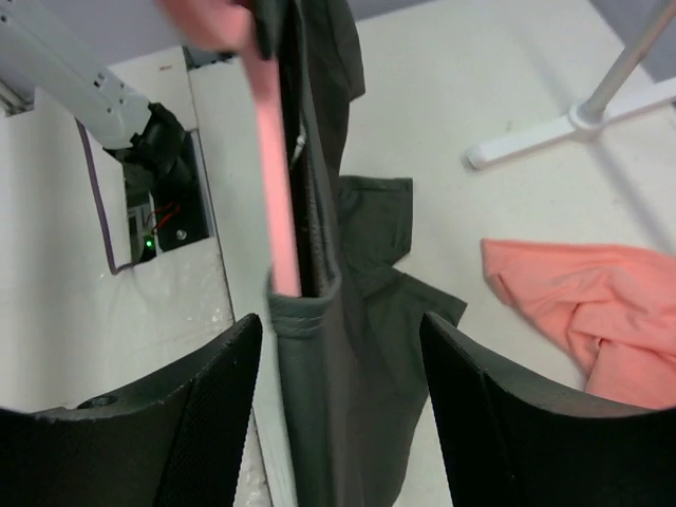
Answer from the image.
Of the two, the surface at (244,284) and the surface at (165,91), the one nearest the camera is the surface at (244,284).
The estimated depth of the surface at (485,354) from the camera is four inches.
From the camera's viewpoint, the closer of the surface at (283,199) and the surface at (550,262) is the surface at (283,199).
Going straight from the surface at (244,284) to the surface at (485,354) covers nineteen inches.
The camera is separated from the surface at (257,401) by twenty inches.
